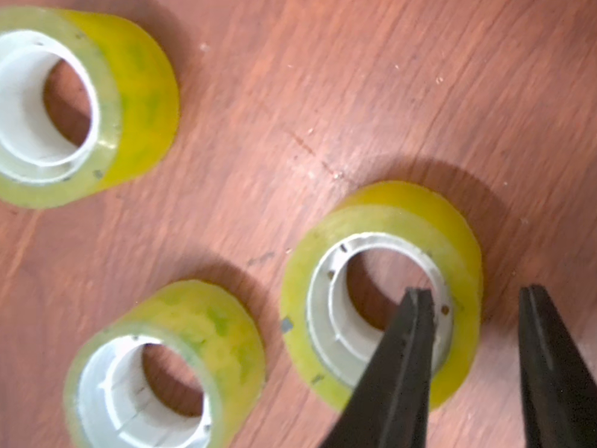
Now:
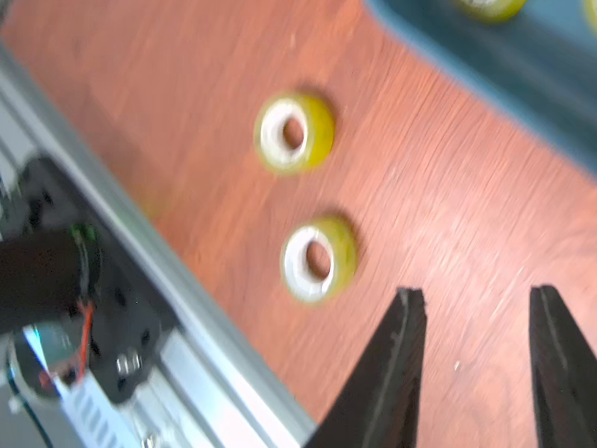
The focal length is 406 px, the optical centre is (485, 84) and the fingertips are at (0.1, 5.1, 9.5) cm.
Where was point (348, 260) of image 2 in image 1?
[246, 375]
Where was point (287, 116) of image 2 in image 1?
[45, 64]
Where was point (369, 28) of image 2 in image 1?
out of view
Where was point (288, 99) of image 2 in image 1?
[43, 25]
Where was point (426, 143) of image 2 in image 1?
[412, 110]
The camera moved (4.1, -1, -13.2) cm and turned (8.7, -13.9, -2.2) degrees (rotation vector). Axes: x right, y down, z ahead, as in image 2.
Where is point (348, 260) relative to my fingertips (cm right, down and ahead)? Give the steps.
Same point in image 1: (246, 375)
Lens distortion: small
Without the rotation = (246, 375) rotated by (-8.7, 13.9, 2.2) degrees = (332, 430)
Disparity in y = 430 - 260 = 170 px
Pixels from centre = 430 - 84 = 346 px
Depth = (focal length * move down - pixels from centre * move ahead) / disparity = (406 * (-1) - 346 * (-13.2)) / 170 = (-406 - (-4567.2)) / 170 = 4161.2 / 170 = 24.5 cm
Right of the camera ~ -8.2 cm
Down from the camera ~ 9.9 cm
Offset = (right, down, depth) - fingertips = (-8.2, 9.9, 24.5) - (0.1, 5.1, 9.5) = (-8.3, 4.8, 15.0) cm
Between the fingers? no
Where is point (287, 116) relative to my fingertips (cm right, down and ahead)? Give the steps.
Same point in image 1: (45, 64)
Lens distortion: small
Without the rotation = (45, 64) rotated by (-8.7, 13.9, 2.2) degrees = (217, 112)
Disparity in x = 217 - 287 = -70 px
Pixels from centre = 217 - 485 = -268 px
Depth = (focal length * move right - pixels from centre * move ahead) / disparity = (406 * 4.1 - (-268) * (-13.2)) / (-70) = (1664.6 - 3537.6) / (-70) = -1873 / (-70) = 26.8 cm
Right of the camera = (x - centre x) * depth / focal length = (287 - 485) * 26.8 / 406 = -13.1 cm
Down from the camera = (y - centre y) * depth / focal length = (116 - 84) * 26.8 / 406 = 2.1 cm
Offset = (right, down, depth) - fingertips = (-13.1, 2.1, 26.8) - (0.1, 5.1, 9.5) = (-13.2, -3.0, 17.3) cm
Between the fingers? no
